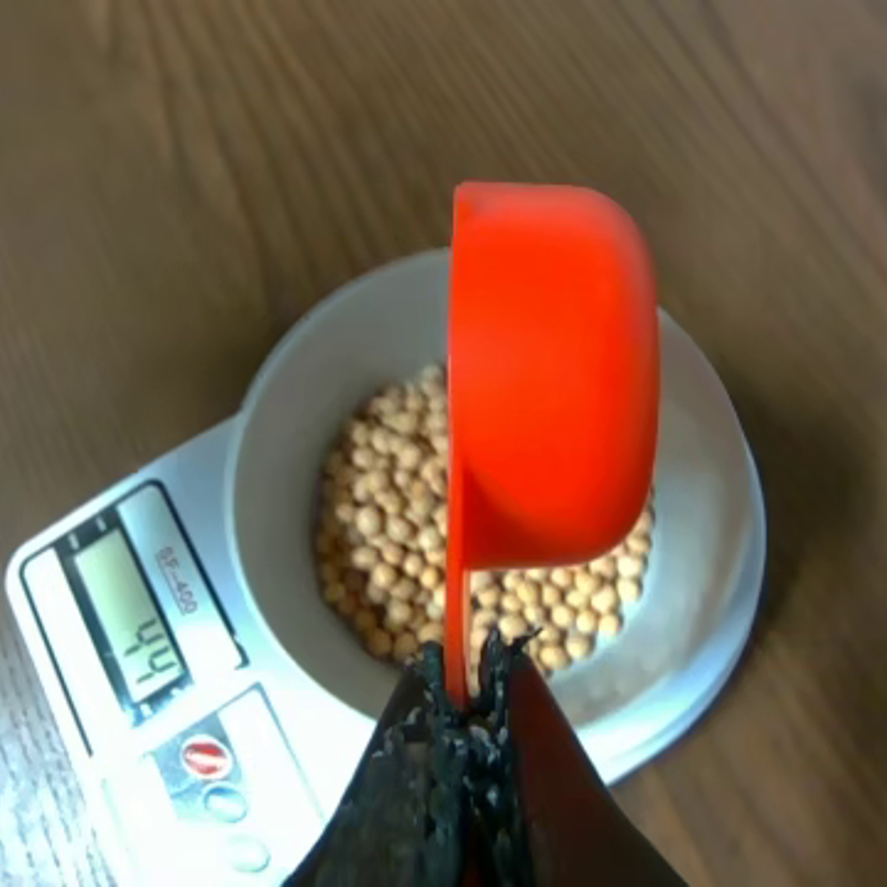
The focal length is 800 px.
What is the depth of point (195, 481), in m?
0.253
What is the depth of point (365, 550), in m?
0.210
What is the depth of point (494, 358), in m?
0.099
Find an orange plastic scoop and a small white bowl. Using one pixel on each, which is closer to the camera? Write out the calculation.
Orange plastic scoop: at (555, 360), depth ≈ 9.9 cm
Small white bowl: at (368, 336), depth ≈ 21.4 cm
Comparison: 9.9 < 21.4
Closer: orange plastic scoop
